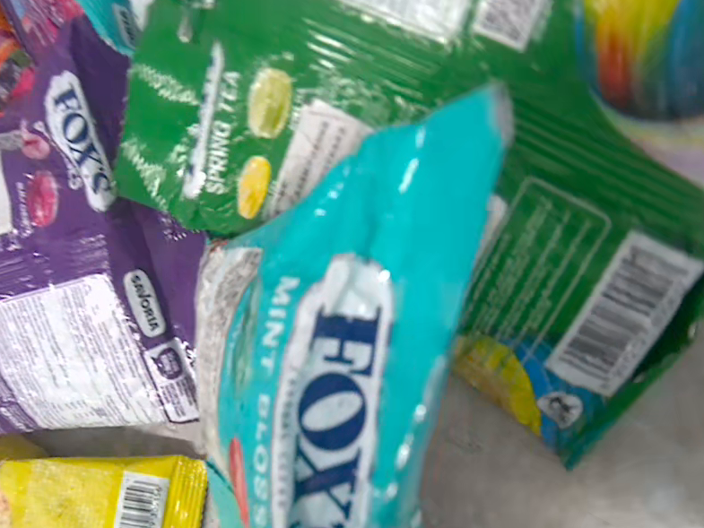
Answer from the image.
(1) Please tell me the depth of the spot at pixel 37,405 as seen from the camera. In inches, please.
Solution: 8.7 inches
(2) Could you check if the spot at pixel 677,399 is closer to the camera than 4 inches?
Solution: no
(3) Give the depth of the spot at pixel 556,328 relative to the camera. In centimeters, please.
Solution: 13.6 centimeters
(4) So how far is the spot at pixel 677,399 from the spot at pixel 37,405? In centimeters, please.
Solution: 21.6 centimeters
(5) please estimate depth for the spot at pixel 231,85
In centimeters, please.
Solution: 13.9 centimeters
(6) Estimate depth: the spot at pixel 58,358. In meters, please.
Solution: 0.212 meters
